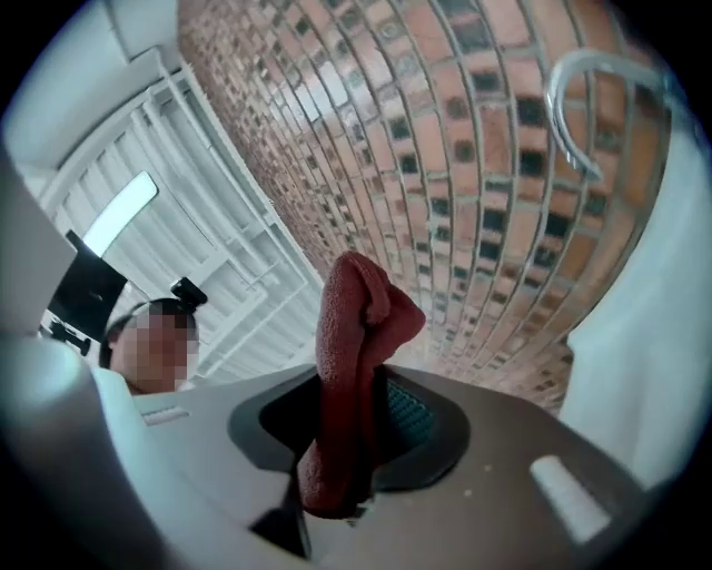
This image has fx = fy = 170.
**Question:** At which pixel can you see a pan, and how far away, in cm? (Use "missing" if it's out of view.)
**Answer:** missing

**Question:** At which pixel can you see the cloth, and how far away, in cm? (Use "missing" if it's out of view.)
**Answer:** [354, 334], 10 cm

